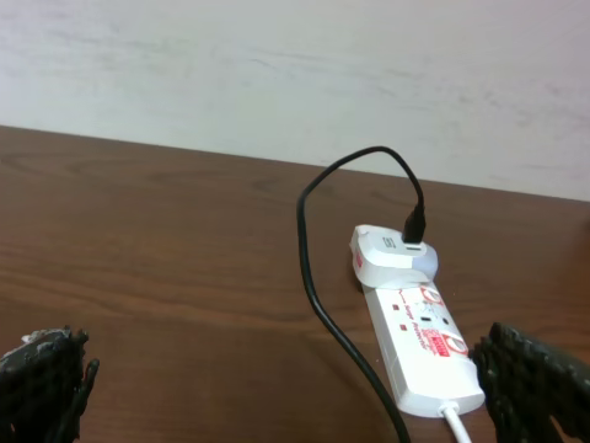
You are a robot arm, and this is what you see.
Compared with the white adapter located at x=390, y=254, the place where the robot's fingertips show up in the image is lower.
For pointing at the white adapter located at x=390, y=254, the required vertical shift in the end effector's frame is down.
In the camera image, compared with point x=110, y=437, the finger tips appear higher.
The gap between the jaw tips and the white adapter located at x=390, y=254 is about 263 millimeters.
